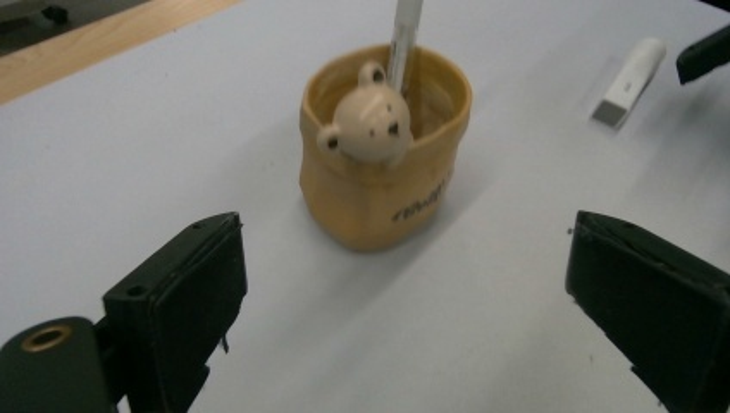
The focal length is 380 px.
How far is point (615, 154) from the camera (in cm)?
25.4
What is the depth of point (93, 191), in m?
0.226
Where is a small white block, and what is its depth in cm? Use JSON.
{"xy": [629, 81], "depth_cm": 26.6}
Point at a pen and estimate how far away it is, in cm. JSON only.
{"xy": [405, 33], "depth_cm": 17.5}
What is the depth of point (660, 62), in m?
0.284
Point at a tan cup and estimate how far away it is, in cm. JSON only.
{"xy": [384, 181], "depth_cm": 15.7}
